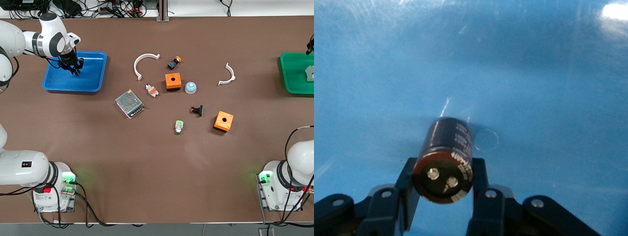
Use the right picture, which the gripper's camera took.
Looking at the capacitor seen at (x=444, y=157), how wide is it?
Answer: 27 millimeters
